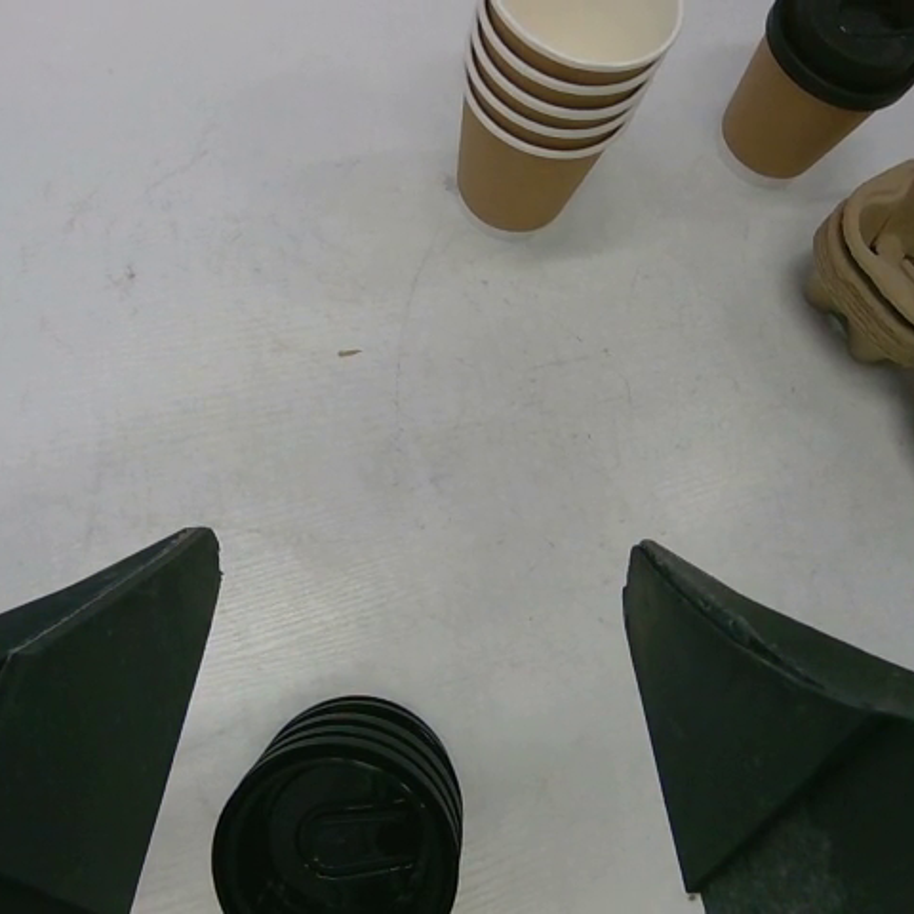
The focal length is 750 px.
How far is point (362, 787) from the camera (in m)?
0.281
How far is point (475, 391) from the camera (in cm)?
40.9
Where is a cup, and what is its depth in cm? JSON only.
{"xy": [834, 61], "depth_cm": 38.5}
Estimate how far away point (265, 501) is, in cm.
37.4
